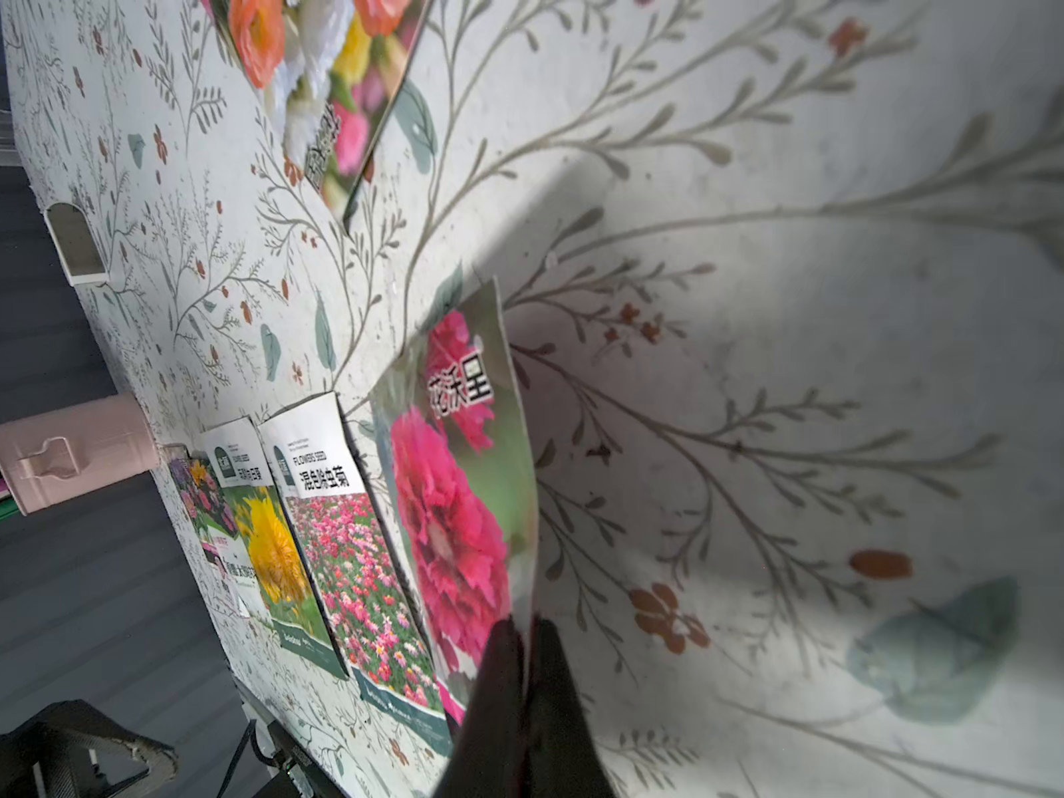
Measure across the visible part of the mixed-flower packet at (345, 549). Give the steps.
Actual span ≈ 16.7 cm
Endpoints: (293, 408), (411, 728)
Apparent span = √((411 − 293)² + (728 − 408)²) = 341 px
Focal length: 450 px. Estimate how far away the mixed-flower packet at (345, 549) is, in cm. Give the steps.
Depth = focal length × actual span ÷ apparent span = 450 × 16.7 ÷ 341 = 22.0 cm
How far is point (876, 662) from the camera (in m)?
0.082
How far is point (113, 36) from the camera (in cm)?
23.7
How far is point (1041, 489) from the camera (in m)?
0.062
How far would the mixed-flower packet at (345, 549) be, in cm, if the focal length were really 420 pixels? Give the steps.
Depth = focal length × actual span ÷ apparent span = 420 × 16.7 ÷ 341 = 20.6 cm
